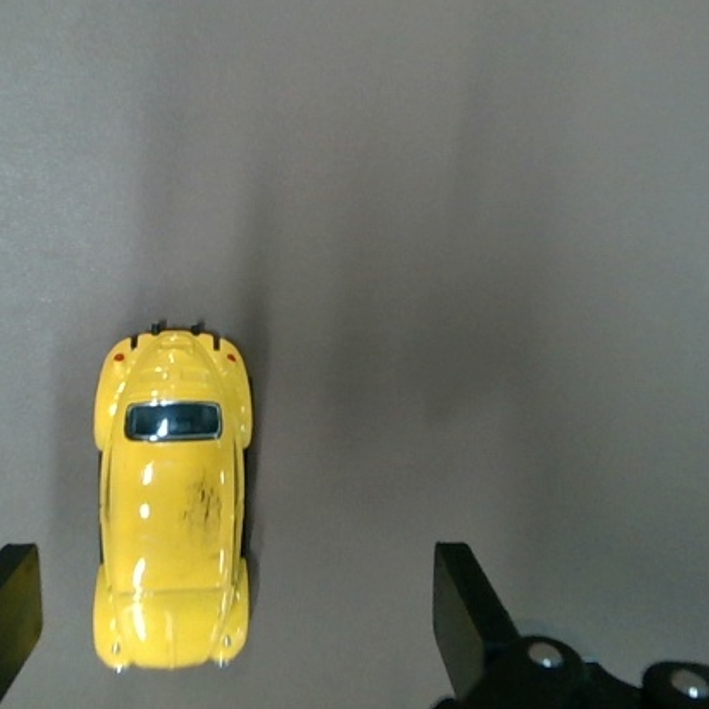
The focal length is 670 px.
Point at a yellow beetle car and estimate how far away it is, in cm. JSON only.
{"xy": [174, 394], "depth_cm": 17.8}
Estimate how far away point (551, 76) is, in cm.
21.6
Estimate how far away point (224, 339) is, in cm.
20.0
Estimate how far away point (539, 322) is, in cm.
22.6
